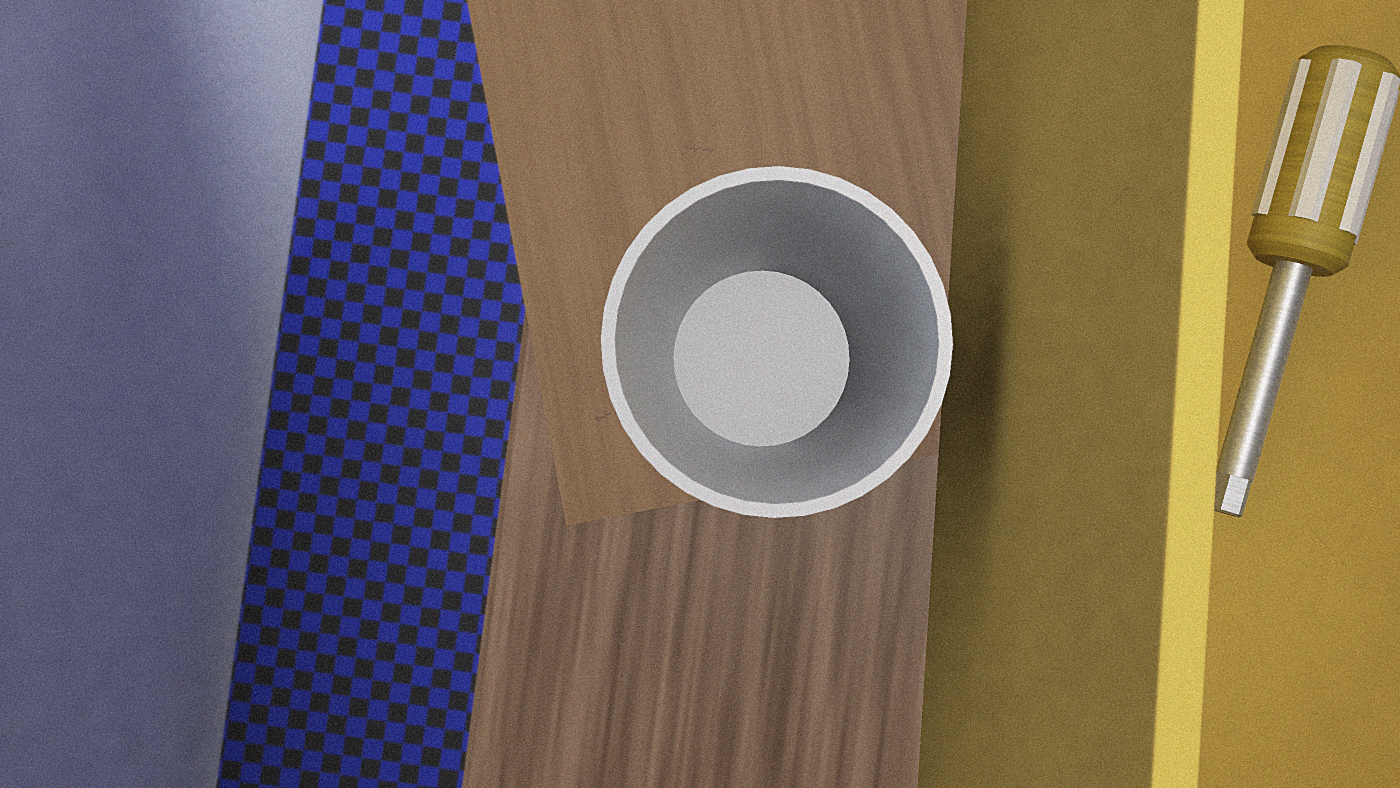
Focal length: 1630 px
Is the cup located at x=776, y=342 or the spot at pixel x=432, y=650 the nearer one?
the cup located at x=776, y=342
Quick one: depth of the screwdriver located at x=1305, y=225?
419 millimeters
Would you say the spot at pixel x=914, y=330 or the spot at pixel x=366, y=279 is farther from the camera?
the spot at pixel x=366, y=279
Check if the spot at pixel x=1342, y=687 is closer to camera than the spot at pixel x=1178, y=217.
no
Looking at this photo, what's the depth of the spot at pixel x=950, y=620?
408 millimeters
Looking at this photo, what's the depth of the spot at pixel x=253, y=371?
1172 millimeters
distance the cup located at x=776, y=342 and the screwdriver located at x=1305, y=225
141 millimeters
